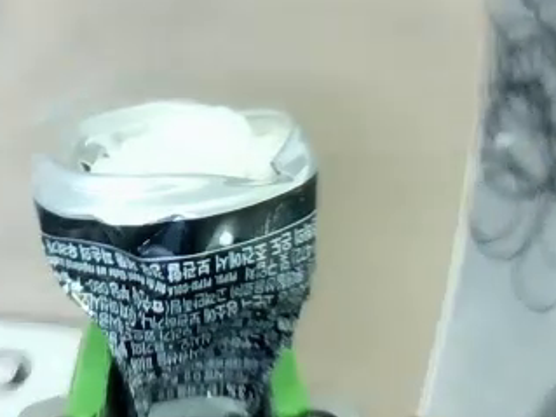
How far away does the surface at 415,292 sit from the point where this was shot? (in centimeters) 33.5 centimeters
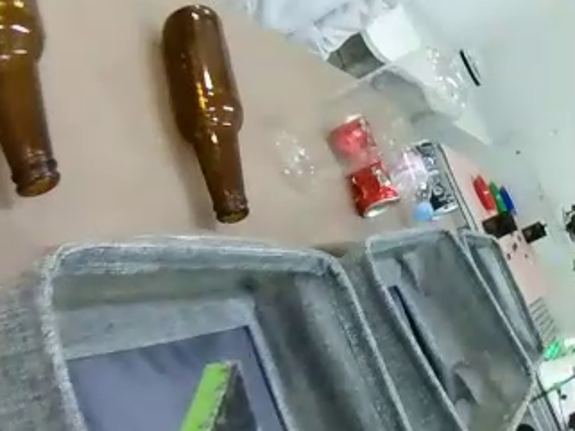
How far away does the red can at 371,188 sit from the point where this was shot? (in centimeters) 78.2 centimeters
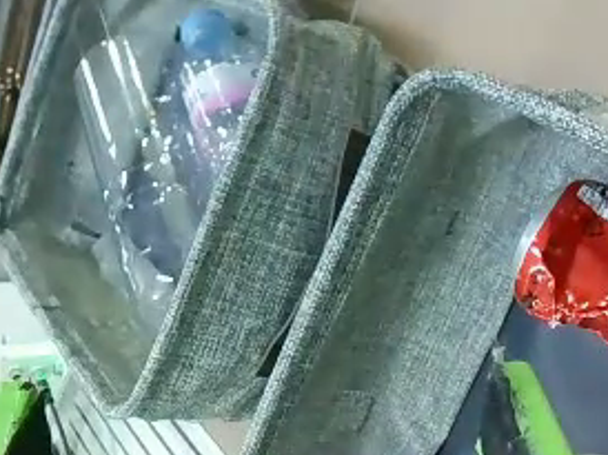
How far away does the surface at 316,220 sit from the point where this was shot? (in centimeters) 37.4 centimeters
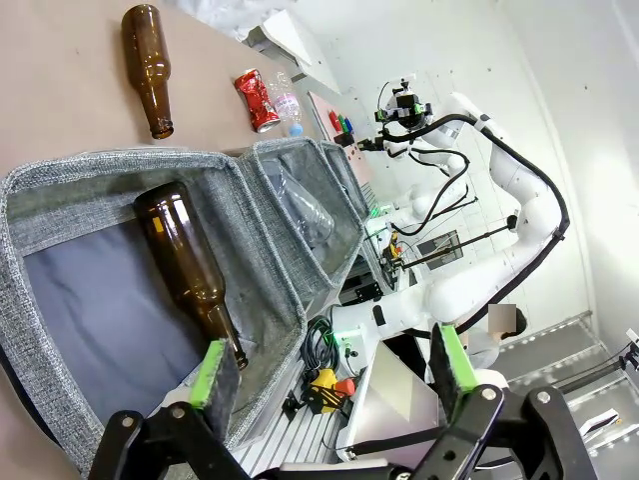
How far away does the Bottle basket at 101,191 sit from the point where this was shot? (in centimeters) 27.0 centimeters
